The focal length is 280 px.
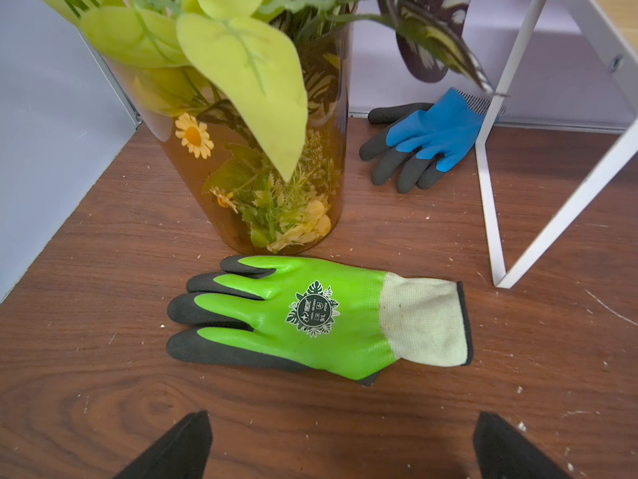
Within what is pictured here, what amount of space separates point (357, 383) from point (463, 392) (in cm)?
8.0

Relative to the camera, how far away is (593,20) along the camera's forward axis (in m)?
0.153

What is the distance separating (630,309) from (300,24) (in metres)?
0.331

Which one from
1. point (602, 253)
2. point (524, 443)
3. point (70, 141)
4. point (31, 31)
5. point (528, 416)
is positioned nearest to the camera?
point (524, 443)

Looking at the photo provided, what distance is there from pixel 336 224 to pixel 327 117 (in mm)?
116

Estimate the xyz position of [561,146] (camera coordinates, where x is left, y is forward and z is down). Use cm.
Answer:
(-31.1, 34.2, -11.1)

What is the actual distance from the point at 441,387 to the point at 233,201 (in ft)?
0.682

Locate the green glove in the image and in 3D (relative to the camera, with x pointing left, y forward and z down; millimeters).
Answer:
[316,319], at (1, 219, 61)

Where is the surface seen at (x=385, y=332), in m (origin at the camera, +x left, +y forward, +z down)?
(-0.051, 0.206, 0.068)

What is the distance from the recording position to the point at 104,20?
0.442 ft

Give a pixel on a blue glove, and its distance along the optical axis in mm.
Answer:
(432, 135), 328 mm

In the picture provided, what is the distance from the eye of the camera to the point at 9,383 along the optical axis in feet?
0.742

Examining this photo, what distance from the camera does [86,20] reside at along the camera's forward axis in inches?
5.44

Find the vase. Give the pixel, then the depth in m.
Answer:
(257,173), 0.199 m

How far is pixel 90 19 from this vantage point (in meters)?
0.137

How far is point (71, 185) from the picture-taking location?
1.284ft

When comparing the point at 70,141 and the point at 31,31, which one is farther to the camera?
the point at 70,141

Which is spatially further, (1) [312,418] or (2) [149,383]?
(2) [149,383]

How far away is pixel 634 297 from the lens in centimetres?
22.8

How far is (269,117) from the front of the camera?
0.254ft
